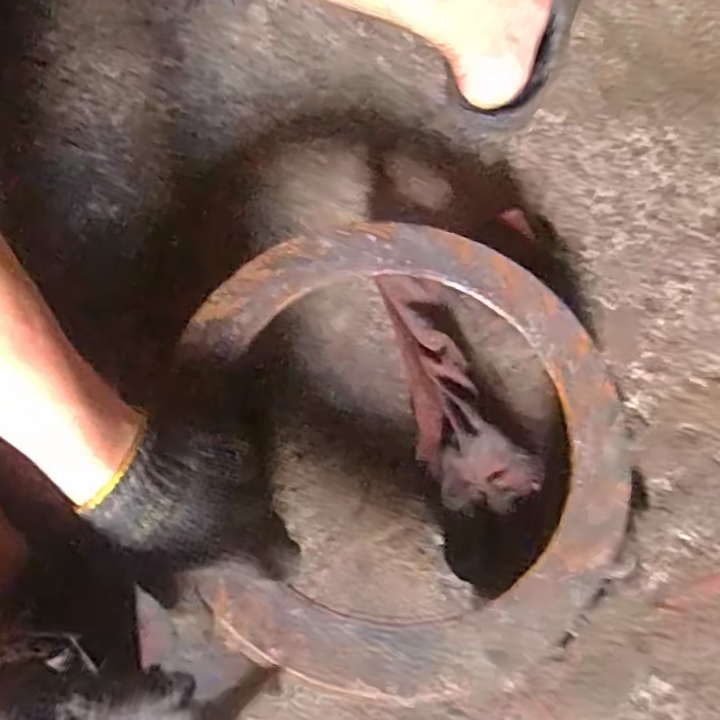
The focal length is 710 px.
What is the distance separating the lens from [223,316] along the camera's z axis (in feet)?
1.74

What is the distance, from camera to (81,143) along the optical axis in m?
0.71

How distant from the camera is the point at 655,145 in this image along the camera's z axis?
27.22 inches

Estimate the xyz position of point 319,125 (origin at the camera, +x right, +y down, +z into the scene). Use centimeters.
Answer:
(-4.0, -22.9, 70.1)

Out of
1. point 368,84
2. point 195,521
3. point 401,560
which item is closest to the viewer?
point 195,521

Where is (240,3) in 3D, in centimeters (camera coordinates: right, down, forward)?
(-12.4, -36.9, 74.2)

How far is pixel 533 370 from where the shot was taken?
0.59 metres

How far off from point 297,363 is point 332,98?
28.3 centimetres

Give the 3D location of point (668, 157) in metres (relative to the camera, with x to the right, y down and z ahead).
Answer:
(0.296, -0.194, 0.688)

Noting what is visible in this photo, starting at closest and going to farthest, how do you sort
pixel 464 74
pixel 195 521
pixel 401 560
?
1. pixel 195 521
2. pixel 401 560
3. pixel 464 74

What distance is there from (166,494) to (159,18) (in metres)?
0.56

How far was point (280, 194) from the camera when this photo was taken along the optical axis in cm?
67.1

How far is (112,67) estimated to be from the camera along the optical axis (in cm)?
73.2

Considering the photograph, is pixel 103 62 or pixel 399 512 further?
pixel 103 62

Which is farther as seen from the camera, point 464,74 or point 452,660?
point 464,74

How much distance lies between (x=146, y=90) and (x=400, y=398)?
0.41m

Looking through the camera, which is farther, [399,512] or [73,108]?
[73,108]

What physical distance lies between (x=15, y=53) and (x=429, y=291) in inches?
19.99

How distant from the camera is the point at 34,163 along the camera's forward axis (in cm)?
69.8

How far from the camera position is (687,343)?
629 mm

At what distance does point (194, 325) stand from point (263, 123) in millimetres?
274

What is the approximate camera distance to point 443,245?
576 millimetres
